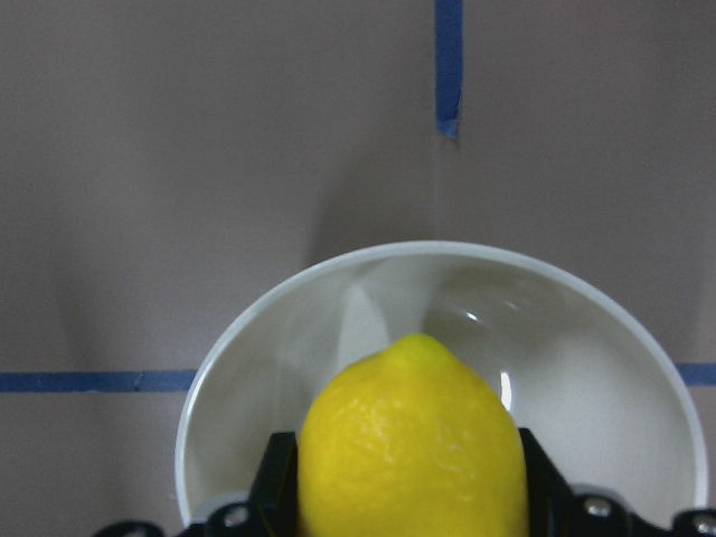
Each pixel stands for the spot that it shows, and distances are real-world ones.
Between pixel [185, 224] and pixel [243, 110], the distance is 5 centimetres.
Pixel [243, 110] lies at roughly 20 centimetres from the camera.
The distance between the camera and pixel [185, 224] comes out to 21 centimetres.
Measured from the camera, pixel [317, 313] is 20 centimetres away.
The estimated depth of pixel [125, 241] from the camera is 22 centimetres.
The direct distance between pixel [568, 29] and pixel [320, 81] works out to 9 centimetres.
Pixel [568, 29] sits 18 centimetres from the camera.
